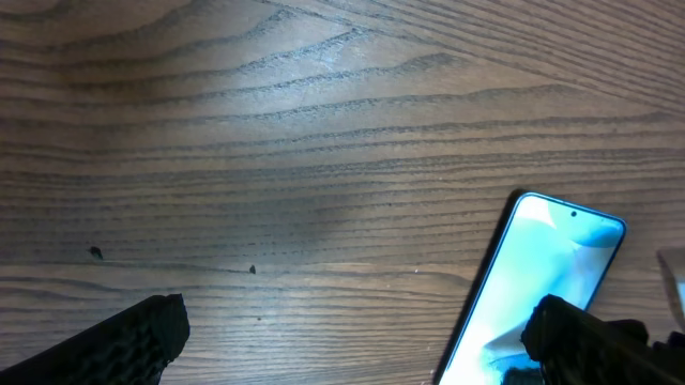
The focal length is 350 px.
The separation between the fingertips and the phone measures 7.8 inches.
